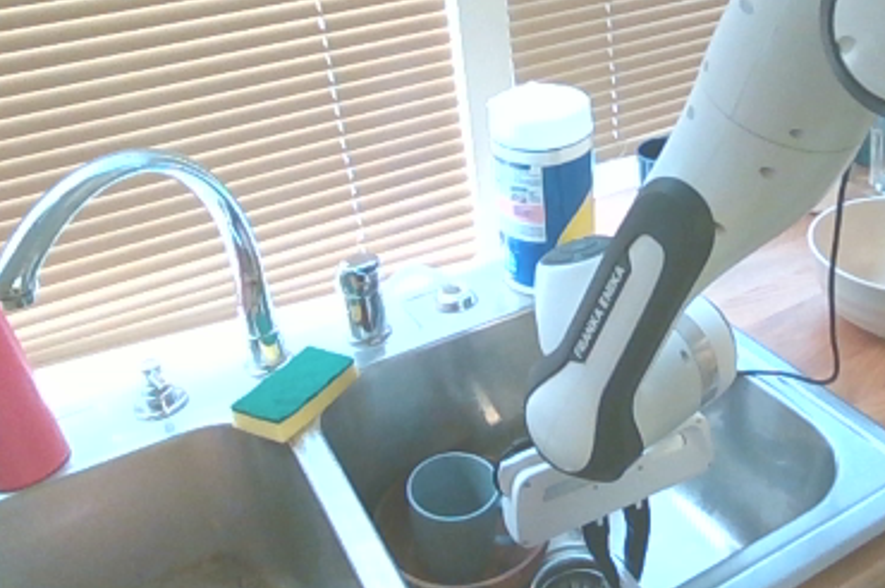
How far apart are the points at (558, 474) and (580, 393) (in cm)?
19.8
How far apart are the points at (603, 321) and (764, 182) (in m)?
0.143
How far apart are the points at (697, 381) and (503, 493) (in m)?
0.222
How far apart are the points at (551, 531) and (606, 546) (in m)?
0.067
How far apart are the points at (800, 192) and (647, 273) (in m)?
0.107
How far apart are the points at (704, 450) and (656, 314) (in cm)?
32.6
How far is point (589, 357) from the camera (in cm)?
63.8
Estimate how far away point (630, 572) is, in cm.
88.7
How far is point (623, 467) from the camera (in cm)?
65.7
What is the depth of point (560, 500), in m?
0.818
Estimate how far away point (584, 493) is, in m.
0.827
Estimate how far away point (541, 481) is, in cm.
80.5
